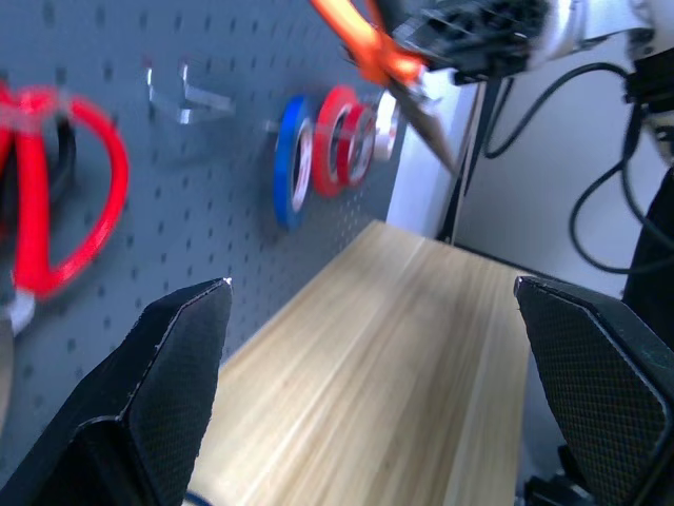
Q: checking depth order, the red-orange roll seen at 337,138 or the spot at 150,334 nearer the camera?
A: The spot at 150,334
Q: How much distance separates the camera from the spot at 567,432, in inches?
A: 3.2 inches
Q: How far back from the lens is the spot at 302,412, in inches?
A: 14.9 inches
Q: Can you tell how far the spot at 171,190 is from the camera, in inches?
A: 10.3 inches
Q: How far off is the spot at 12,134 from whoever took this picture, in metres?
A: 0.135 metres
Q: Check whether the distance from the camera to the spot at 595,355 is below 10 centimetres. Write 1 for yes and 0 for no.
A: 1
